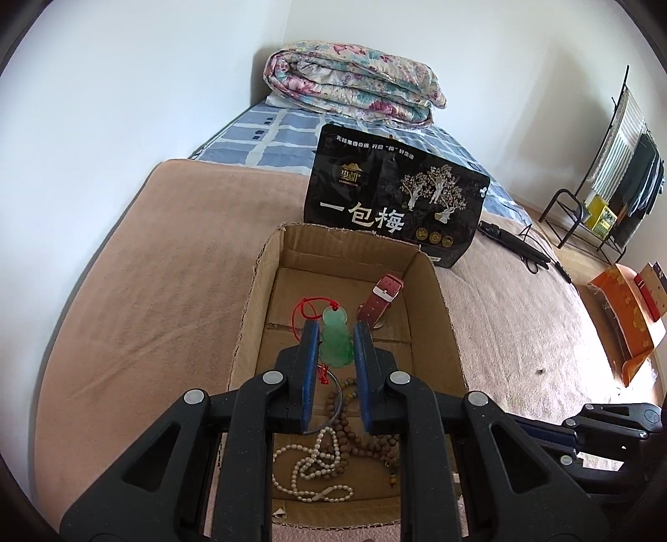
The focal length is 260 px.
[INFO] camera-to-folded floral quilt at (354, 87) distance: 824 millimeters
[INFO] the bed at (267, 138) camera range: 608 millimeters
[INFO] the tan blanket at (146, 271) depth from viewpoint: 243 millimeters
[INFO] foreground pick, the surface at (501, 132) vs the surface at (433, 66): the surface at (433, 66)
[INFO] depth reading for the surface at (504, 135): 1324 millimeters
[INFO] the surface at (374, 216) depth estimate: 317 millimeters
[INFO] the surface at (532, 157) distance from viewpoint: 1406 millimeters
